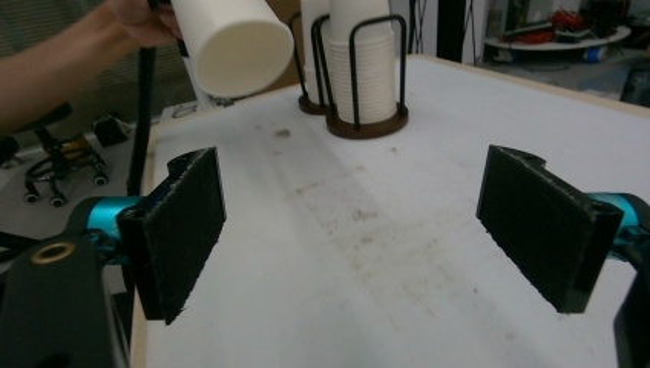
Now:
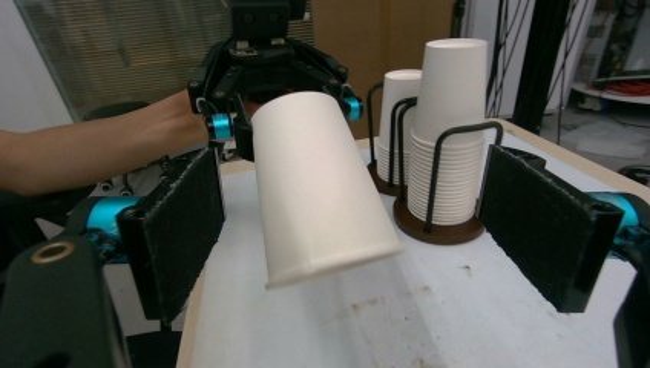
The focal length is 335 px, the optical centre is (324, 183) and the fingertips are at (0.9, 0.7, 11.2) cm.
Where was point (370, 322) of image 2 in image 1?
[313, 198]
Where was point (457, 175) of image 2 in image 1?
[373, 71]
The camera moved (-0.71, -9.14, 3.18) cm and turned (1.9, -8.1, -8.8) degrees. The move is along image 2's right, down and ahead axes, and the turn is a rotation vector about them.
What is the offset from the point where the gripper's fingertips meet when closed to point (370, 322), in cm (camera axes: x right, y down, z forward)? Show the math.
Match in image 1: (313, 198)
Lens distortion: small
With the camera's turn undone = (313, 198) rotated by (-1.9, 8.1, 8.8) degrees = (357, 211)
Disparity in y = 211 - 322 = -111 px
Pixels from centre = 211 - 183 = 28 px
Depth = (focal length * move down - pixels from centre * move ahead) / disparity = (335 * (-9.14) - 28 * 3.18) / (-111) = (-3061.9 - 89.04) / (-111) = -3150.94 / (-111) = 28.4 cm
Right of the camera = (x - centre x) * depth / focal length = (370 - 324) * 28.4 / 335 = 3.9 cm
Down from the camera = (y - centre y) * depth / focal length = (322 - 183) * 28.4 / 335 = 11.8 cm
From the fingertips = (right, down, depth) - fingertips = (3.9, 11.8, 28.4) - (0.9, 0.7, 11.2) = (3.0, 11.1, 17.2) cm
Would closing now pinch that exact spot? no
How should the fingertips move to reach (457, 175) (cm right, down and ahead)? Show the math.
Match in image 1: (373, 71)
Lens distortion: small
With the camera's turn undone = (373, 71) rotated by (-1.9, 8.1, 8.8) degrees = (438, 92)
Disparity in y = 92 - 175 = -83 px
Pixels from centre = 92 - 183 = -91 px
Depth = (focal length * move down - pixels from centre * move ahead) / disparity = (335 * (-9.14) - (-91) * 3.18) / (-83) = (-3061.9 - (-289.38)) / (-83) = -2772.52 / (-83) = 33.4 cm
Right of the camera = (x - centre x) * depth / focal length = (457 - 324) * 33.4 / 335 = 13.3 cm
Down from the camera = (y - centre y) * depth / focal length = (175 - 183) * 33.4 / 335 = -0.8 cm
From the fingertips = (right, down, depth) - fingertips = (13.3, -0.8, 33.4) - (0.9, 0.7, 11.2) = (12.4, -1.5, 22.2) cm
Would closing now pinch that exact spot? no
